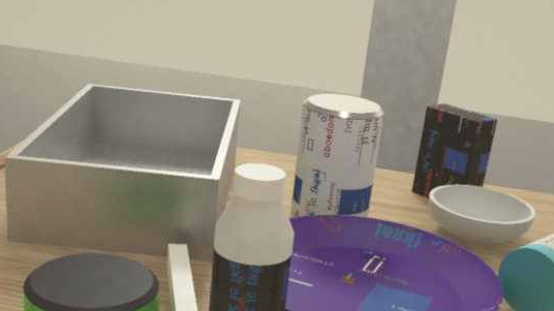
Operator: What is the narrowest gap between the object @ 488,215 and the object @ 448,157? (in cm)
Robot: 0.7
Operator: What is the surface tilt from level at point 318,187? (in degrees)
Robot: 90
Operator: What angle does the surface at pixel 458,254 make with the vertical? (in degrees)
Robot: 49
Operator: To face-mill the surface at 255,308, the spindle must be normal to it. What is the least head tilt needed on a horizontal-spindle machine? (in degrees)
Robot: 0
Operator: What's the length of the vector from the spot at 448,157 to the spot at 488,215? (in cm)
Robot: 7.4
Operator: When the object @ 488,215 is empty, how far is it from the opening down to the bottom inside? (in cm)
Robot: 3.0
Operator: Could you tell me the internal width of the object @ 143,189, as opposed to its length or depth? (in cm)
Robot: 15.0
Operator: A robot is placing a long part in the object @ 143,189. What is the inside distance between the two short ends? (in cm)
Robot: 24.7
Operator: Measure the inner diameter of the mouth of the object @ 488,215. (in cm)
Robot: 9.1
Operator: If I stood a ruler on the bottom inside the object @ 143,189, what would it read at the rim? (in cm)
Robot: 6.3
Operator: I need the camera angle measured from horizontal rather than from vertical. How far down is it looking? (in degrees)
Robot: 17
